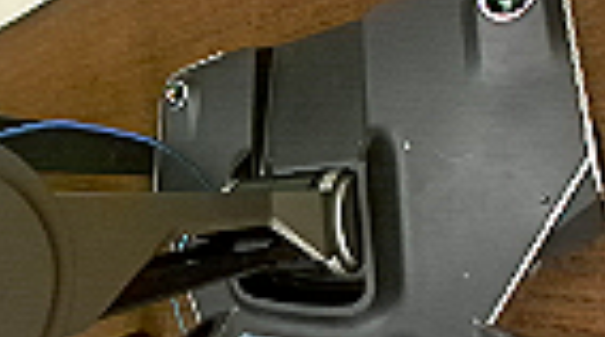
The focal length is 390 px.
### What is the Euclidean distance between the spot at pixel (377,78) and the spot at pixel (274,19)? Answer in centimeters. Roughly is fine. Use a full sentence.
The 3D distance between the spot at pixel (377,78) and the spot at pixel (274,19) comes to 49cm.

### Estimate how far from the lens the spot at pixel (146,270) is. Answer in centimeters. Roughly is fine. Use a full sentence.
Along the camera's viewing axis, the spot at pixel (146,270) is 26cm out.

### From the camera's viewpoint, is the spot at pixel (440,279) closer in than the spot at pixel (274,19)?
yes

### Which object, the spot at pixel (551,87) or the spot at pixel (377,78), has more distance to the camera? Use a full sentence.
Given the spot at pixel (551,87) and the spot at pixel (377,78), the farther one from the lens is the spot at pixel (377,78).

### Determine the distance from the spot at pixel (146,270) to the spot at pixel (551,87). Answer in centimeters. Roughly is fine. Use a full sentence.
The Euclidean distance from the spot at pixel (146,270) to the spot at pixel (551,87) measures 42cm.

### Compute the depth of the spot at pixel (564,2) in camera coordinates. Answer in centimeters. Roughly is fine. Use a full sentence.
By my estimate, the spot at pixel (564,2) is 41cm from the camera.

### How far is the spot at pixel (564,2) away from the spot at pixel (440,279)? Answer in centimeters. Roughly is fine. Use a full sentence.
The real-world distance between the spot at pixel (564,2) and the spot at pixel (440,279) is approximately 32cm.

